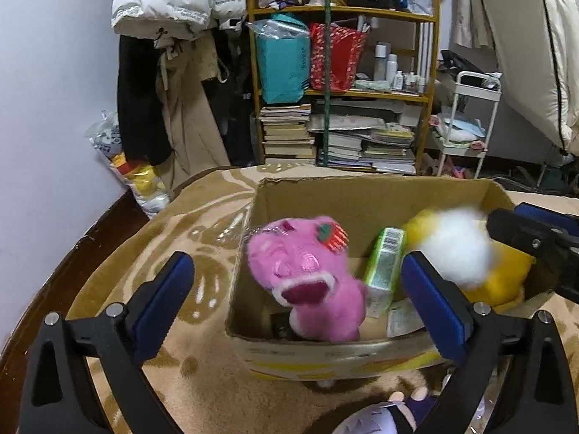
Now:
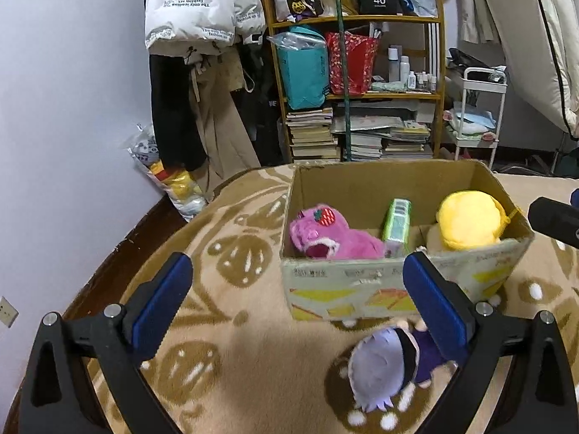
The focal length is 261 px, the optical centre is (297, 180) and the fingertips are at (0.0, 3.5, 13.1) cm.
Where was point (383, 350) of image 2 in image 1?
out of view
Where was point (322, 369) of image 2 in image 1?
out of view
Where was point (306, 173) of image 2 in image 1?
[272, 187]
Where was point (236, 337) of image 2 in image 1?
[184, 388]
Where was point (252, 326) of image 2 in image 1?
[203, 376]
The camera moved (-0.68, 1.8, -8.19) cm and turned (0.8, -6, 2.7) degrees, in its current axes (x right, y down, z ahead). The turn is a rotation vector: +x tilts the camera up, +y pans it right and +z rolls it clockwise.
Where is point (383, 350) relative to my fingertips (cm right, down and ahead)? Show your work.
Match in image 1: out of view, so can't triangulate
Estimated depth: about 16.8 cm
Right of the camera: about 6.9 cm
Down from the camera: about 13.6 cm
From the fingertips = (right, down, depth) - fingertips = (6.9, 13.6, 16.8) - (0.0, 3.5, 13.1) = (6.9, 10.1, 3.7) cm
Is that point where the fingertips would close? no
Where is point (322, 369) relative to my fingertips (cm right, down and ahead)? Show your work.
Match in image 1: out of view, so can't triangulate
Estimated depth: about 20.7 cm
Right of the camera: about 2.5 cm
Down from the camera: about 18.7 cm
From the fingertips = (right, down, depth) - fingertips = (2.5, 18.7, 20.7) - (0.0, 3.5, 13.1) = (2.5, 15.2, 7.6) cm
Is that point where the fingertips would close? no
